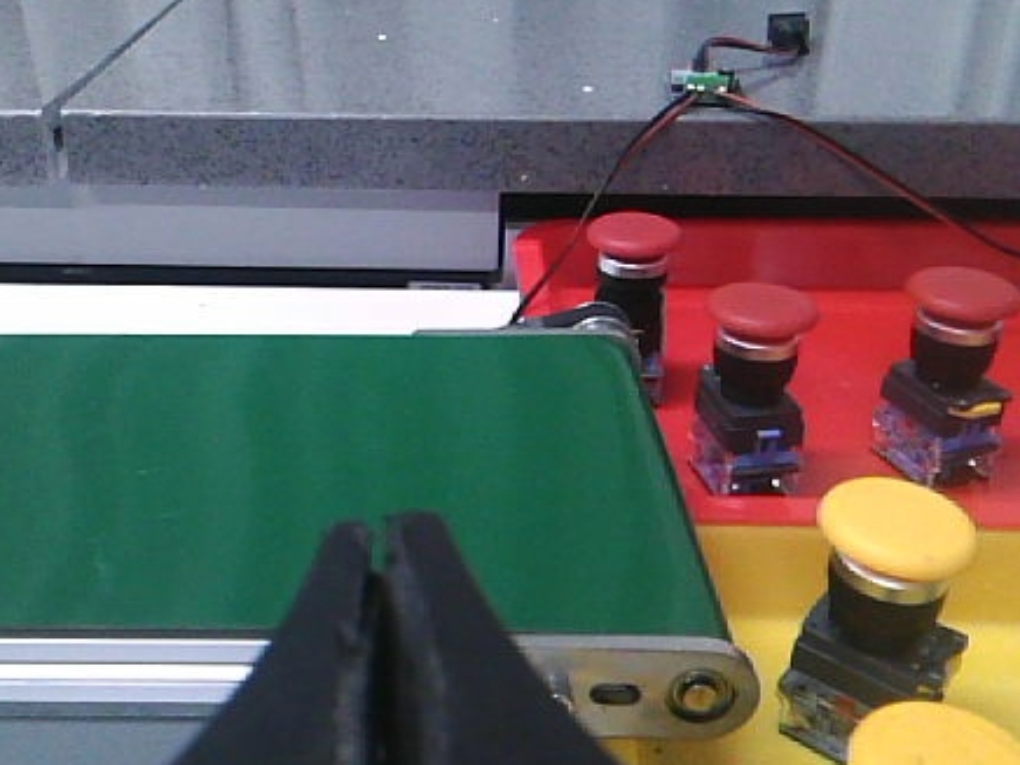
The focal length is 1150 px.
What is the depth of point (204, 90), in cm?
60.4
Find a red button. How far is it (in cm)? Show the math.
Pixel: (752, 309)
Endpoints: (712, 313), (817, 313)
Apparent size = 817 − 712 = 105 px
True size ≈ 3.5 cm
Distance = focal length × true size ÷ apparent size = 1150 × 3.5 ÷ 105 = 38.3 cm
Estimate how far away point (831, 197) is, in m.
0.575
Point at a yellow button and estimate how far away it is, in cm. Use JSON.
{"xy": [897, 529], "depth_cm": 29.5}
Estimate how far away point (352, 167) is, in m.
0.569
